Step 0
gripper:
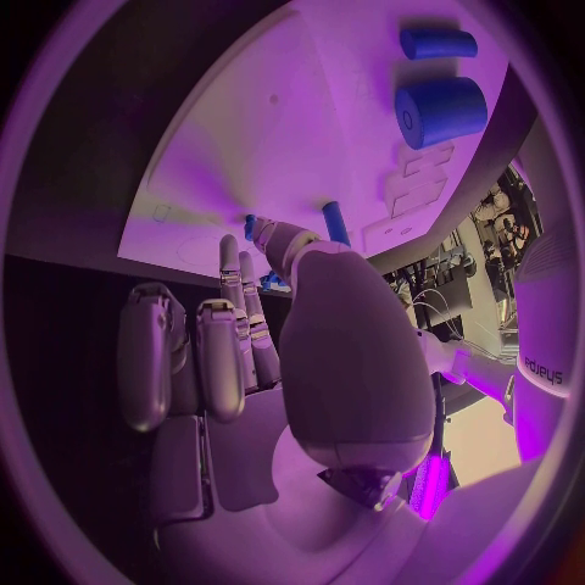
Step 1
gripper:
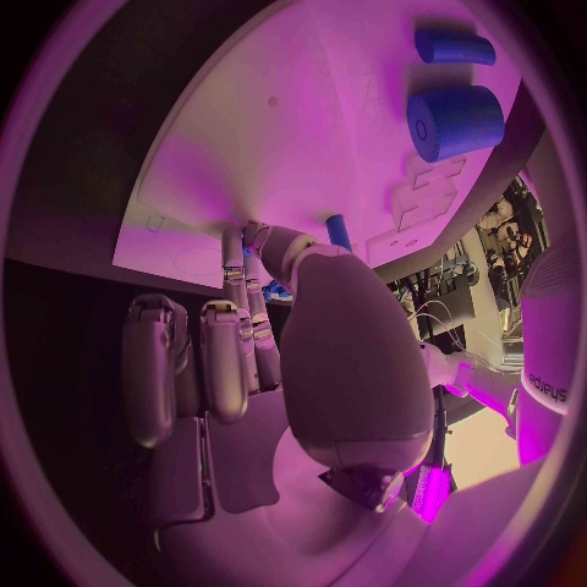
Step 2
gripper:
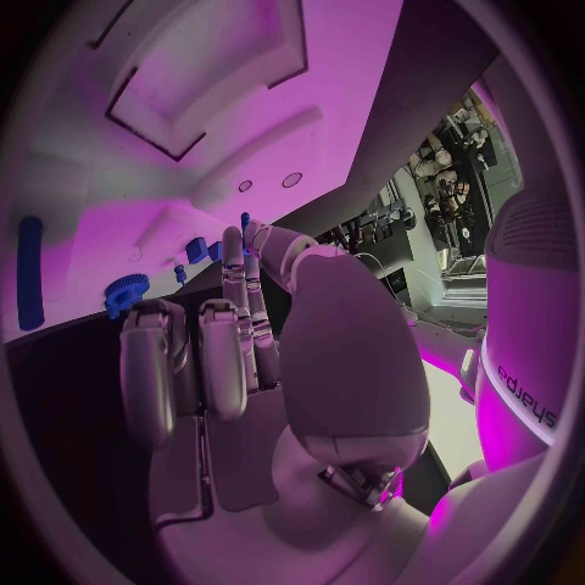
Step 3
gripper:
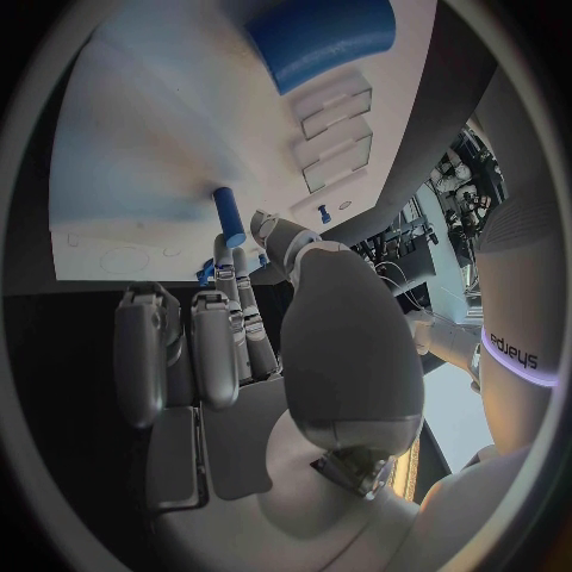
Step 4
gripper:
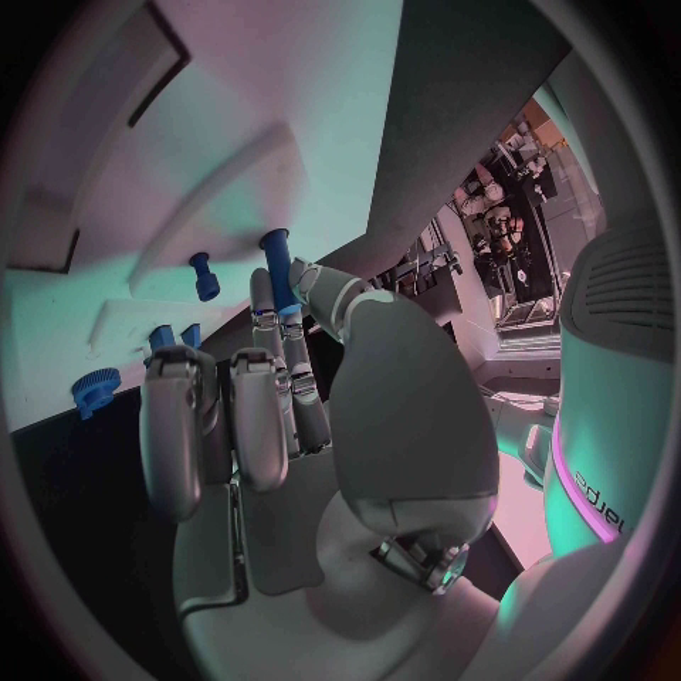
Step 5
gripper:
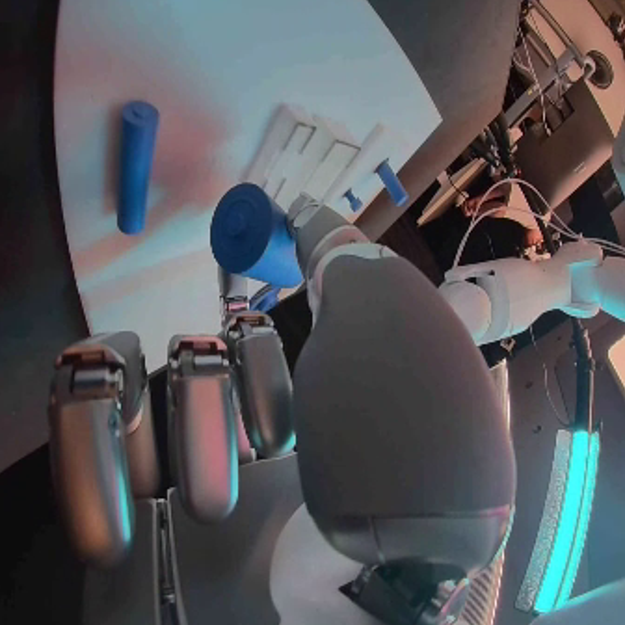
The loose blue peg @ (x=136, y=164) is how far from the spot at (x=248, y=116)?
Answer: 6.1 centimetres
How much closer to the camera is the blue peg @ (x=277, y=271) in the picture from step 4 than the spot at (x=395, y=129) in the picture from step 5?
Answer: 9.9 centimetres
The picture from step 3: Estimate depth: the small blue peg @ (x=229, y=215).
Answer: 11.7 centimetres
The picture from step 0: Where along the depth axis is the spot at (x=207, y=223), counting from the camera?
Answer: 13.7 centimetres
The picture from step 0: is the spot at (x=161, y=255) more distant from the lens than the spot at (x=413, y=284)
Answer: no
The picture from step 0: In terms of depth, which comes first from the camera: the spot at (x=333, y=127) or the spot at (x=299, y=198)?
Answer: the spot at (x=333, y=127)
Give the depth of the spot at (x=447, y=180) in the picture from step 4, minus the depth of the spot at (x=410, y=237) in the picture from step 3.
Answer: -103.7 centimetres
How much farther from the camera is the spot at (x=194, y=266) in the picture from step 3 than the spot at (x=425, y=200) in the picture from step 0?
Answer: 10.1 centimetres
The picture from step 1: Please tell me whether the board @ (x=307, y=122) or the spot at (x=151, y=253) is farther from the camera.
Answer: the spot at (x=151, y=253)
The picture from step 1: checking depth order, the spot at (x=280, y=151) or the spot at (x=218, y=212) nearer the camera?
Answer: the spot at (x=280, y=151)
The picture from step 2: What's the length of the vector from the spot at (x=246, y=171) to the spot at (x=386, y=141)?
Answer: 18.7 centimetres
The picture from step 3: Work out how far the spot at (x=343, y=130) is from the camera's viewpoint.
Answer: 9.5 centimetres
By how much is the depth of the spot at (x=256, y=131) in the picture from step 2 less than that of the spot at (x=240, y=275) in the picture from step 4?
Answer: 5.7 centimetres
